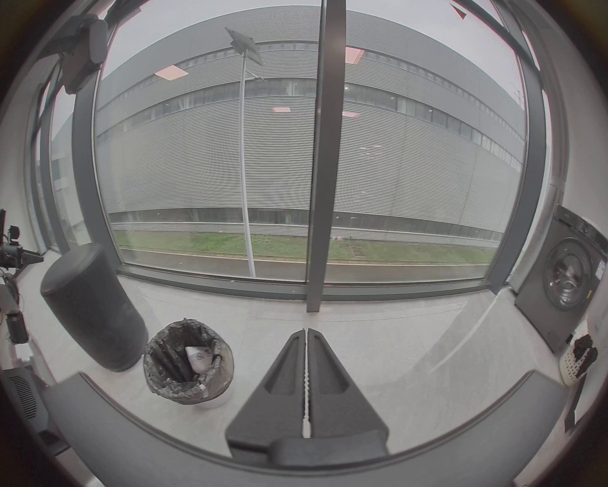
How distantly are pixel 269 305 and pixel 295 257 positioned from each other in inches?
10.68

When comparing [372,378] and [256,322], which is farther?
[256,322]

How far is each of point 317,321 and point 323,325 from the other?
3.4 centimetres

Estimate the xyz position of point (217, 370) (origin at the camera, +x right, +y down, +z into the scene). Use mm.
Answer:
(-210, 311, 320)

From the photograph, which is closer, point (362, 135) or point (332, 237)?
point (362, 135)

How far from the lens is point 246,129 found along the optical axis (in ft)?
1.829

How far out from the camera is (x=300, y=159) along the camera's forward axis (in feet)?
2.020

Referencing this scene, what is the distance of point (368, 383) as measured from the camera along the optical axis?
46.6 cm

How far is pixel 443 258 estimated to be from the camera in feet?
2.709

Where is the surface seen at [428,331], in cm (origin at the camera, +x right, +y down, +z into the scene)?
(62.8, 43.4, 63.9)

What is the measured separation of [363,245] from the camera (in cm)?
79.3

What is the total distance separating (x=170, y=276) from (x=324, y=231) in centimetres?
94.0

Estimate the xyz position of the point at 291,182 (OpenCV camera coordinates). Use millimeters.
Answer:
(-46, -255, 661)

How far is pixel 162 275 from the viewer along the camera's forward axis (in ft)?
2.727

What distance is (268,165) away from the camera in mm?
627

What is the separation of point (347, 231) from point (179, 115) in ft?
3.103

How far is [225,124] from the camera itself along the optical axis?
54.0 cm

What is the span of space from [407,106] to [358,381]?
3.548 ft

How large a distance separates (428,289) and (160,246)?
1657mm

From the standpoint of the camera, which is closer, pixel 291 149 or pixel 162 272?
pixel 291 149

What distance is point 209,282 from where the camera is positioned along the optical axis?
831 millimetres
